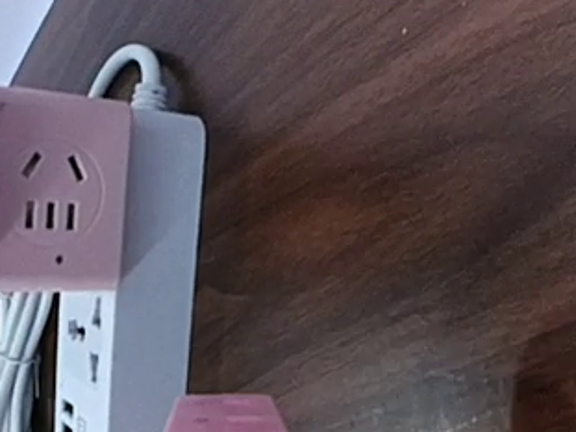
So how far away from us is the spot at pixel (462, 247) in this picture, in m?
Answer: 0.138
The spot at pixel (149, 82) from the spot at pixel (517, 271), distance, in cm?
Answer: 15.5
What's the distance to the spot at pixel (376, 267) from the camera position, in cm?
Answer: 15.6
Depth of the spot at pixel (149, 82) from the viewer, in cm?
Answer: 22.8
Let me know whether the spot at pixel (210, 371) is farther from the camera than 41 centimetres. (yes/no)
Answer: No
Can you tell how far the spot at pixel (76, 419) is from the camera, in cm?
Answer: 21.2
